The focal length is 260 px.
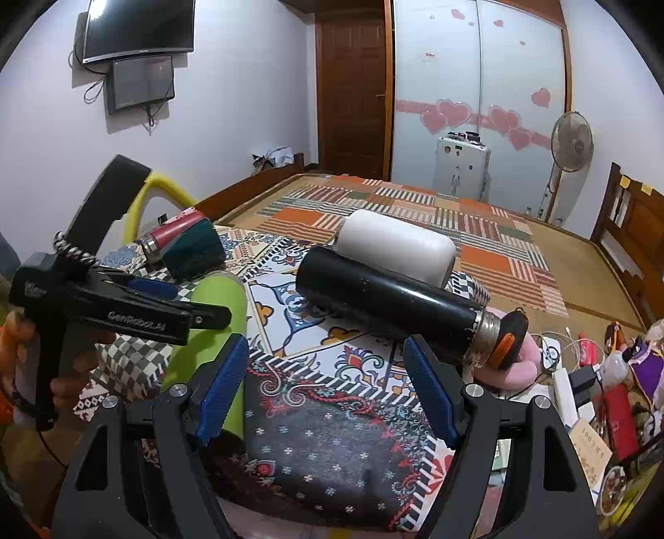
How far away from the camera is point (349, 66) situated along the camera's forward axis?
6.691 feet

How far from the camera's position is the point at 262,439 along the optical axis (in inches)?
6.52

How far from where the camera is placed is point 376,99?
216.9cm

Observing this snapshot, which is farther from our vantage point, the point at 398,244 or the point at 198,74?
the point at 198,74

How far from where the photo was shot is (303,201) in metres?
1.08

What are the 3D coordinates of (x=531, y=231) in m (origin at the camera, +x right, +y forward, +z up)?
(0.965, 0.894, 0.200)

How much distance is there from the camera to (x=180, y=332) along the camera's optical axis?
0.418ft

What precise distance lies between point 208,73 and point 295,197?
116.6 cm

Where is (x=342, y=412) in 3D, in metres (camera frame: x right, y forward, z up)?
(0.014, 0.190, -0.113)

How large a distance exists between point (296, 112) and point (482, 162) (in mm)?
1907

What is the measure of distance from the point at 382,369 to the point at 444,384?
0.15 m

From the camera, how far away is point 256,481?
5.54 inches

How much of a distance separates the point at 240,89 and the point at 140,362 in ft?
6.66

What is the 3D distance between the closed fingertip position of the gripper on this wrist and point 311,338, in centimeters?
13.1

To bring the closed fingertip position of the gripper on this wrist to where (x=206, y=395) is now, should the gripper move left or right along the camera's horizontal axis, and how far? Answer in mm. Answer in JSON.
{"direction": "left", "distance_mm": 40}

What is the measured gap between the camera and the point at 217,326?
0.17 metres

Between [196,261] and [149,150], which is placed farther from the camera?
[149,150]

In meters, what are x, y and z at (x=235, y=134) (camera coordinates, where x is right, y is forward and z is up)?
(-0.671, 1.635, 1.058)

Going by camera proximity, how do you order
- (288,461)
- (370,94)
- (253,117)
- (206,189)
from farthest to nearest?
1. (370,94)
2. (253,117)
3. (206,189)
4. (288,461)

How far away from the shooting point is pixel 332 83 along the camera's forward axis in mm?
2233

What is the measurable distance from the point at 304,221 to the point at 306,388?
771 millimetres

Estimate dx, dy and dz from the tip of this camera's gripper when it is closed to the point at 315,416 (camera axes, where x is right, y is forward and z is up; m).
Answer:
(-0.009, 0.057, -0.079)

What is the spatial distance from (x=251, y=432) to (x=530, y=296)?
0.76 m

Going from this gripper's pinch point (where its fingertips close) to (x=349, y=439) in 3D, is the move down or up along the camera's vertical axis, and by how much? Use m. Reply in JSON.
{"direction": "down", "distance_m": 0.091}

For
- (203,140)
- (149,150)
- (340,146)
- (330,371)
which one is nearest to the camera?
(330,371)

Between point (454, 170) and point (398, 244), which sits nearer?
point (398, 244)

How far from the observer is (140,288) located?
188 millimetres
